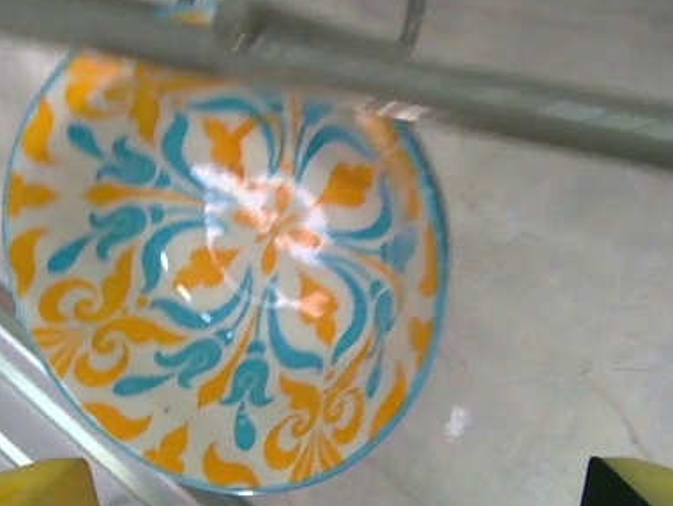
How far is pixel (437, 413) away from pixel (269, 291) (mm)? Roughly is fine.
Answer:
72 mm
Is distance camera to pixel (659, 144) smaller than 100 mm? True or false?
Answer:
True
How far away from the viewer does pixel (269, 291) sit (mm)? Roughly is fine.
Answer:
213 mm
How far off is pixel (461, 45) from whoever took this picture (mm)? Roughly is fine.
Answer:
207 mm
distance from camera to pixel (437, 413) (mm)? Roughly is fine.
Answer:
235 mm
In this picture, how far from the camera is pixel (544, 283) (mm)? Roughly is fine.
Answer:
217 mm
Length of the straight line joining pixel (544, 283) and pixel (11, 243) (mm)? Roughly is fine.
Answer:
156 mm
